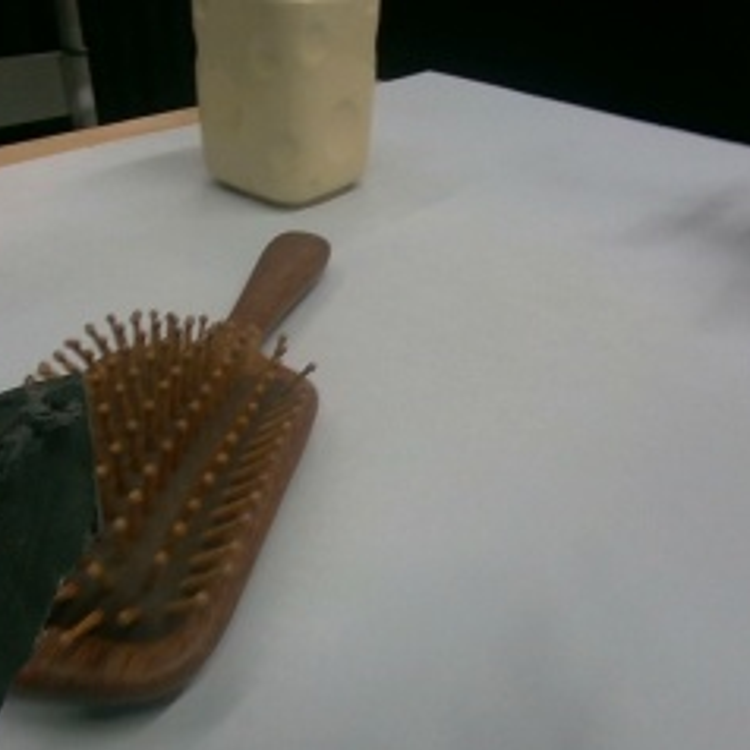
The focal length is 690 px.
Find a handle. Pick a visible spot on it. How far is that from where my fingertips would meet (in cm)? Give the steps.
Where the fingertips would meet: pixel (427, 424), depth ≈ 11.4 cm
Handle: pixel (291, 263), depth ≈ 30.4 cm
Ahead = object depth - fingertip depth = 30.4 - 11.4 = 19.0 cm
Right of the fingertips ≈ -4.4 cm
Down from the fingertips ≈ -5.9 cm
Total distance = √(ahead² + right² + down²) = √(19.0² + (-4.4)² + (-5.9)²) = 20.4 cm
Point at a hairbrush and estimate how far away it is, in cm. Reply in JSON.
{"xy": [203, 408], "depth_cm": 19.2}
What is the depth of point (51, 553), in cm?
7.5
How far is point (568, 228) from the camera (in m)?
0.402
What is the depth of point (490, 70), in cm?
78.4
